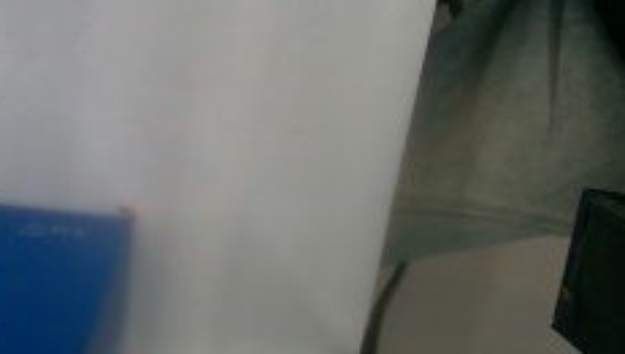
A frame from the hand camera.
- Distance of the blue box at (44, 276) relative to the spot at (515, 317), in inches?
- 41.0 in
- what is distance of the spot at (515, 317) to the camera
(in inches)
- 45.0 in
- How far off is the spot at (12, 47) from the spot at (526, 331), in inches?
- 42.7 in
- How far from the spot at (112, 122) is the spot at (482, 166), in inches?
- 10.9 in
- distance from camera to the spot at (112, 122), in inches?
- 11.8 in
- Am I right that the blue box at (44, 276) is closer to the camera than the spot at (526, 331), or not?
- Yes
